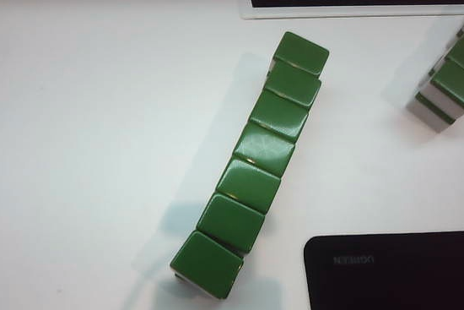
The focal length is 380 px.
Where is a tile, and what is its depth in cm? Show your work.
Position in the image: (202, 262)
Endpoints: (180, 248), (234, 281)
Span in the image = √((234 − 180)² + (281 − 248)²) = 63 px
Physical span ≈ 4.5 cm
Distance = focal length × physical span ÷ span in the image = 380 × 4.5 ÷ 63 = 27.1 cm
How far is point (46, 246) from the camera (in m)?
0.300
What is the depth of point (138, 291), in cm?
29.9
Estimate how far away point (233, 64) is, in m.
0.377
